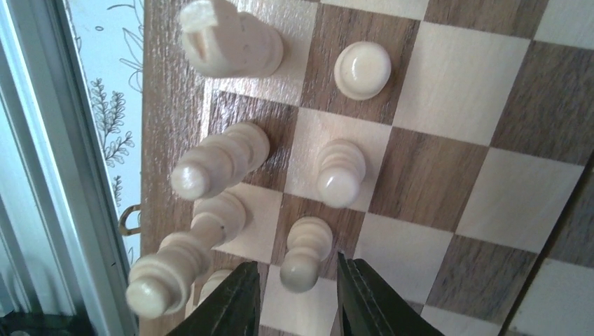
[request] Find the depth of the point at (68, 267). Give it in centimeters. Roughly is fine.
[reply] Approx. 17 cm.
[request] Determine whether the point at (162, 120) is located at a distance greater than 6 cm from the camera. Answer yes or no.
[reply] Yes.
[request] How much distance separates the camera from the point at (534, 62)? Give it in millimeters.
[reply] Approx. 83 mm.
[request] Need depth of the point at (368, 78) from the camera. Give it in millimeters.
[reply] Approx. 67 mm.
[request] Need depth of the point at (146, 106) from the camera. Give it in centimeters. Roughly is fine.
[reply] Approx. 11 cm.
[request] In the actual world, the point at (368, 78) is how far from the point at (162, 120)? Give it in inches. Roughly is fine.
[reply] Approx. 3 in.
